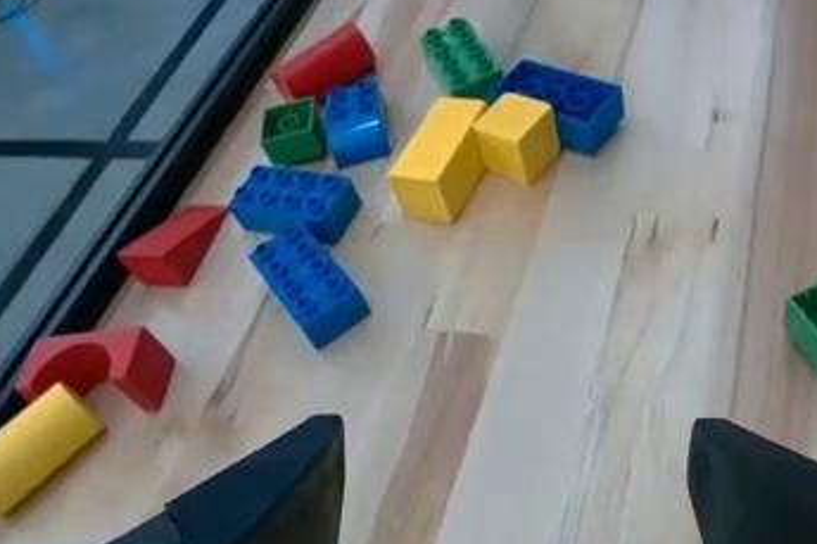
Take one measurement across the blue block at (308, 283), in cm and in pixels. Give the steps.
True size ~ 3.1 cm
Edge pixels: (283, 303), (336, 262)
Apparent size = sqrt((336 - 283)**2 + (303 - 262)**2) = 67 px
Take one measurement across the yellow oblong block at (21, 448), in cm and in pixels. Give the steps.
True size ~ 3.0 cm
Edge pixels: (3, 427), (48, 479)
Apparent size = sqrt((48 - 3)**2 + (479 - 427)**2) = 69 px
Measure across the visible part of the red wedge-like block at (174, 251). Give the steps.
True size ~ 5.5 cm
Edge pixels: (137, 277), (222, 221)
Apparent size = sqrt((222 - 137)**2 + (277 - 221)**2) = 102 px
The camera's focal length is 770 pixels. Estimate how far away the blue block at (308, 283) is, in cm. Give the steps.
Distance = focal length * true size / apparent size = 770 * 3.1 / 67 = 35.6 cm
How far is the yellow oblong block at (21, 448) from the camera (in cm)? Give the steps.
Distance = focal length * true size / apparent size = 770 * 3.0 / 69 = 33.5 cm
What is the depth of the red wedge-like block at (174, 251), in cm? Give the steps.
Distance = focal length * true size / apparent size = 770 * 5.5 / 102 = 41.5 cm
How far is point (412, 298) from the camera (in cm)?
36.7
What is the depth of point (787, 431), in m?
0.28
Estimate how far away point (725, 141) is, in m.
0.38
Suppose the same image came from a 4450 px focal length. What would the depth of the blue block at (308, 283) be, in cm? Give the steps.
Distance = focal length * true size / apparent size = 4450 * 3.1 / 67 = 205.9 cm
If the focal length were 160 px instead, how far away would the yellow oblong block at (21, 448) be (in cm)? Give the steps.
Distance = focal length * true size / apparent size = 160 * 3.0 / 69 = 7.0 cm
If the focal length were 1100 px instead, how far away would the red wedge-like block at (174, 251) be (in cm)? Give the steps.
Distance = focal length * true size / apparent size = 1100 * 5.5 / 102 = 59.3 cm
